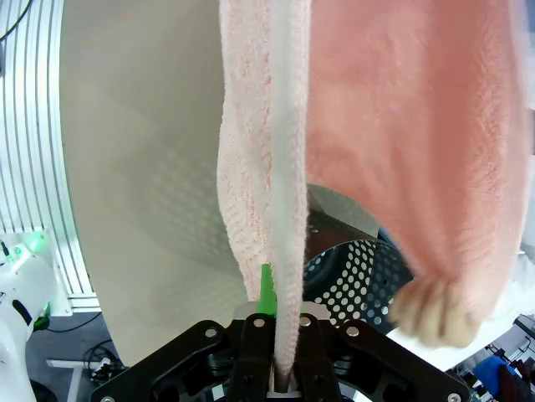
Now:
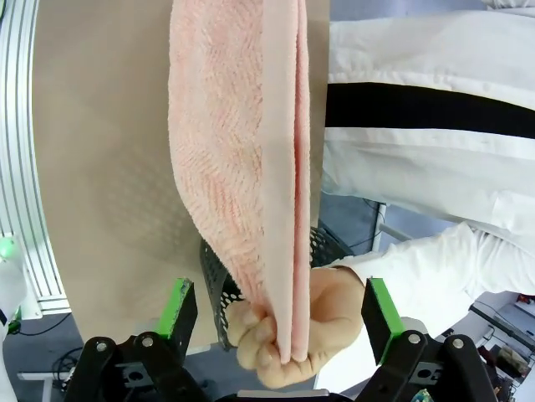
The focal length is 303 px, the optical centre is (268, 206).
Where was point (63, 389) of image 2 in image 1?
[93, 378]
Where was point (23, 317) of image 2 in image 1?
[52, 314]
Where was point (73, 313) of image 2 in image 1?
[105, 316]
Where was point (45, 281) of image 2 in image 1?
[77, 278]
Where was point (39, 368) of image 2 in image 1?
[69, 356]
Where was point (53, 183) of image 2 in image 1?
[85, 177]
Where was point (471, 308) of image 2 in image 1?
[516, 322]
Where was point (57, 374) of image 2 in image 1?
[87, 363]
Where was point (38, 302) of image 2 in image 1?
[69, 299]
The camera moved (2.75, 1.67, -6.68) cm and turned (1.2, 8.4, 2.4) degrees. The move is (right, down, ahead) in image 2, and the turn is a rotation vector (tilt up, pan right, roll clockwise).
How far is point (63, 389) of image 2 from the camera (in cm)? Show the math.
Match in image 1: (93, 378)
Lens distortion: too large to triangulate
Estimated depth ≈ 134.6 cm
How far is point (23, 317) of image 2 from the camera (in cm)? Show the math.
Match in image 1: (52, 314)
Lens distortion: too large to triangulate
Estimated depth ≈ 58.6 cm
